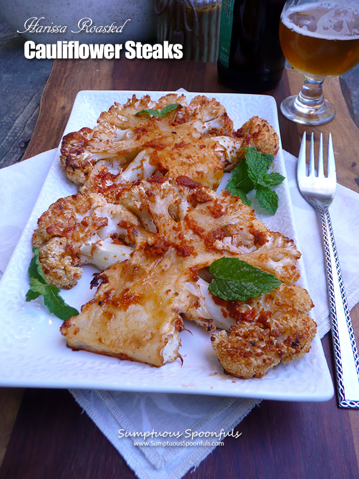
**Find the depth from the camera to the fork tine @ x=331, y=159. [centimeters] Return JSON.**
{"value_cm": 49.9}

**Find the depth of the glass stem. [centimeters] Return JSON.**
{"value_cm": 57.9}

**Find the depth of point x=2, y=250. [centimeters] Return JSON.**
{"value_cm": 43.8}

